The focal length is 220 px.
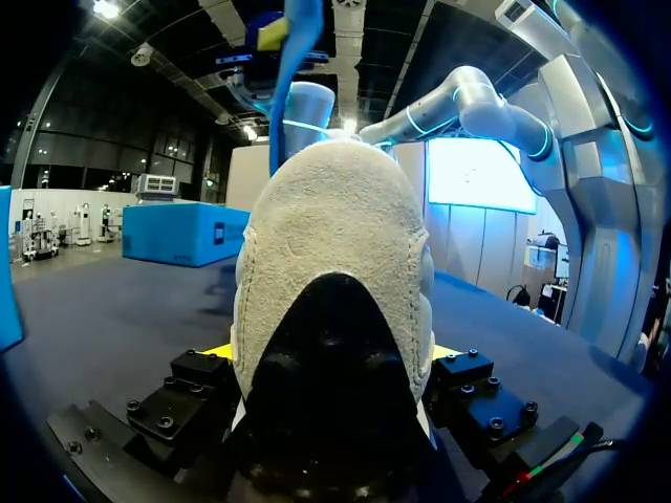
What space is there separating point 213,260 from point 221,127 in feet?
23.66

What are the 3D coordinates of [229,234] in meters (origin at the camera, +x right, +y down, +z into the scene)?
(-0.292, -0.062, 0.569)

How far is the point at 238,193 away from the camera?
8.586 ft

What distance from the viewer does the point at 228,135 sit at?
573.3cm

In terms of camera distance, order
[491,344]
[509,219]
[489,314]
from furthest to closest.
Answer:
1. [509,219]
2. [489,314]
3. [491,344]

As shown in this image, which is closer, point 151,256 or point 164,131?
point 151,256

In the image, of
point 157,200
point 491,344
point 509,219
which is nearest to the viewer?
point 491,344

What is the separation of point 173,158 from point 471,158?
21.499ft

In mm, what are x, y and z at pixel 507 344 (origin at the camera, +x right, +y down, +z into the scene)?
(192, 97, 174)

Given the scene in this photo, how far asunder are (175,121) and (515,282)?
7.87m

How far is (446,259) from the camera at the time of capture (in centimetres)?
206.4

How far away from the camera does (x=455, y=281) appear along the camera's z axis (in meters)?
0.50

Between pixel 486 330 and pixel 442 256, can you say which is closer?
pixel 486 330

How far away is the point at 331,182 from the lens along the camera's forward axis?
0.229 ft

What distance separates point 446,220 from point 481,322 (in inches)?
78.02

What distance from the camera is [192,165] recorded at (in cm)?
510.2

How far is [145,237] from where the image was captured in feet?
1.33

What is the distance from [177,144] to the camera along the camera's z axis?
4.43m

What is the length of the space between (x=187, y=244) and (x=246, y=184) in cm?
247.9

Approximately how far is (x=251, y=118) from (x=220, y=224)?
671.4 cm

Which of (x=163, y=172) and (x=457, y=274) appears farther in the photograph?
(x=163, y=172)

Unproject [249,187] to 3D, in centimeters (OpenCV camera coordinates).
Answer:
(-107.8, -88.6, 258.5)

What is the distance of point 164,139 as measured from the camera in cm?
391.9
